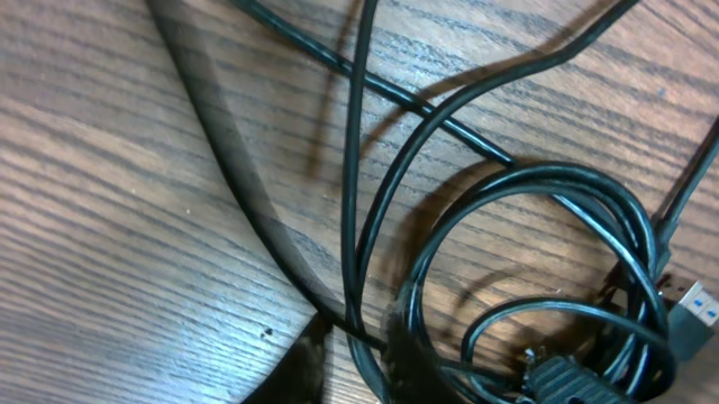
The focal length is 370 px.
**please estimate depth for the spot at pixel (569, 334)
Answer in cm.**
Close to 16.3 centimetres.

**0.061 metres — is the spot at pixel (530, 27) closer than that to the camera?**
nope

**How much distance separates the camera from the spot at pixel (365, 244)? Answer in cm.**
The camera is 13.6 centimetres from the spot at pixel (365, 244).

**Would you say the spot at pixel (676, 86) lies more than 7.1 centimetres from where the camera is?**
yep

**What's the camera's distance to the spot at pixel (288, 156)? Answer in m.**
It's about 0.128 metres away.

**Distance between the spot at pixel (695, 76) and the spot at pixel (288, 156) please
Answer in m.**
0.158 metres

